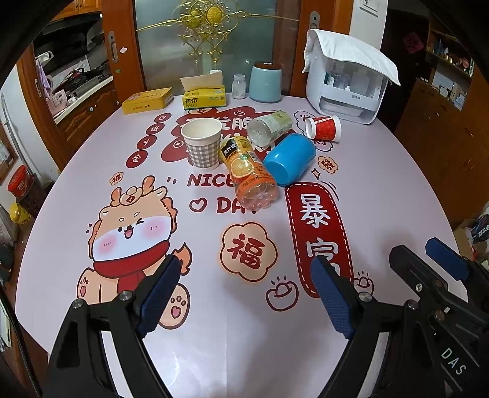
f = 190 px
Is the red paper cup at pixel <326, 127>'s pixel x-coordinate less than half the image width? -> no
To reach the red paper cup at pixel <326, 127> from the image centre, should the gripper move away from or towards the image's left edge? -> away from
